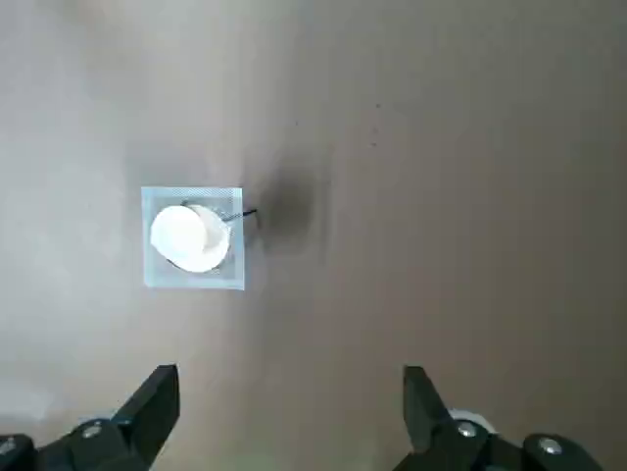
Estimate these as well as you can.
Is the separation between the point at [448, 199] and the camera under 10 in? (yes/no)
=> no
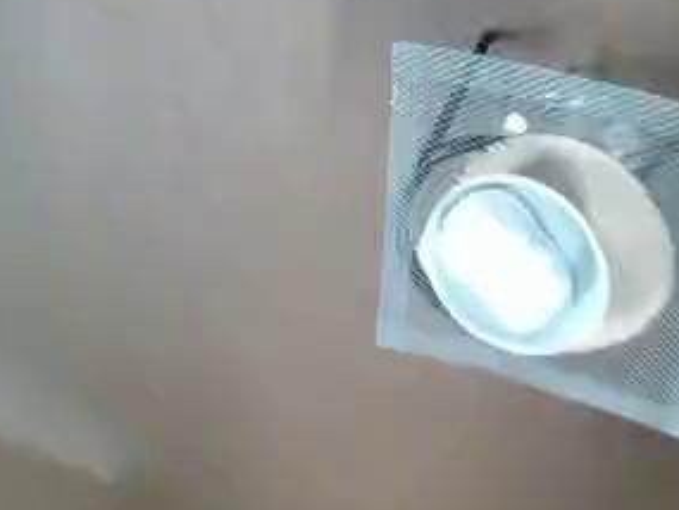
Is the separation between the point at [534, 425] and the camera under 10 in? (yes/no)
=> no
